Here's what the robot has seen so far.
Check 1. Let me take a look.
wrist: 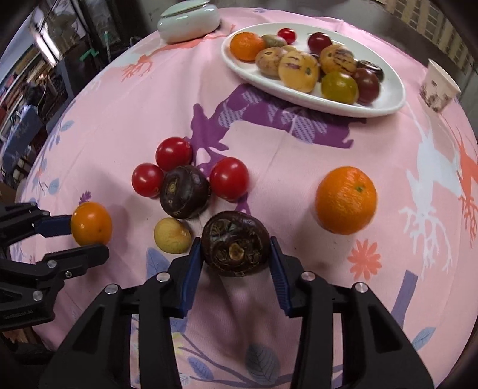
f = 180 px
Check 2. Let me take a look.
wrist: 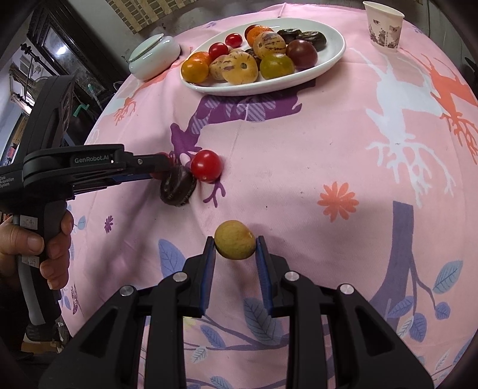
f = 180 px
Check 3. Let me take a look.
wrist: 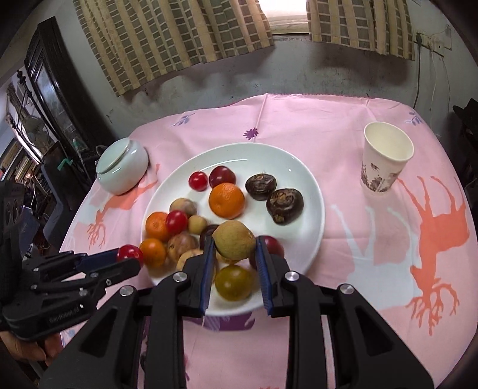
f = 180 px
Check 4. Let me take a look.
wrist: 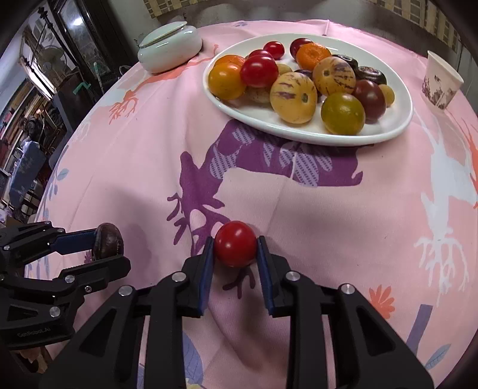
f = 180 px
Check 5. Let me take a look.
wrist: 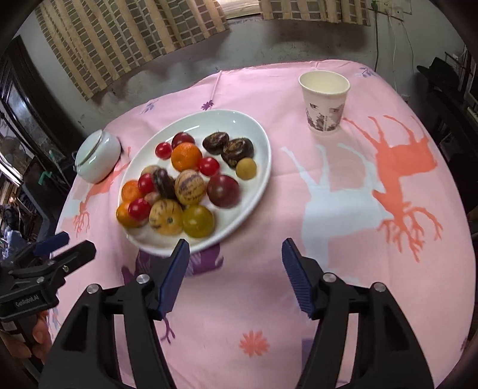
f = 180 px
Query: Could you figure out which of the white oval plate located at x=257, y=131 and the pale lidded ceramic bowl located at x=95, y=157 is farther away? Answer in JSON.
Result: {"result": "pale lidded ceramic bowl"}
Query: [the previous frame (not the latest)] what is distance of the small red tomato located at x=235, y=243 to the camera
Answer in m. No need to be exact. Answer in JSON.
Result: {"result_m": 0.11}
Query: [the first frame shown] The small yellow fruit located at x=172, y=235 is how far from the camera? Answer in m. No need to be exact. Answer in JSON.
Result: {"result_m": 0.12}
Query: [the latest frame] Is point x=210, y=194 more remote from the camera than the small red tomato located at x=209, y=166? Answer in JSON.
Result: {"result": false}
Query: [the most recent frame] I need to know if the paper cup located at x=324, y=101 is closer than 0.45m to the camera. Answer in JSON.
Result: {"result": true}
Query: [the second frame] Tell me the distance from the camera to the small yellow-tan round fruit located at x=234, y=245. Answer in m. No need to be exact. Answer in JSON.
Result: {"result_m": 0.11}
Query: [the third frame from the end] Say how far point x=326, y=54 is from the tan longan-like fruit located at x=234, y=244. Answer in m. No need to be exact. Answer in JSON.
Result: {"result_m": 0.87}
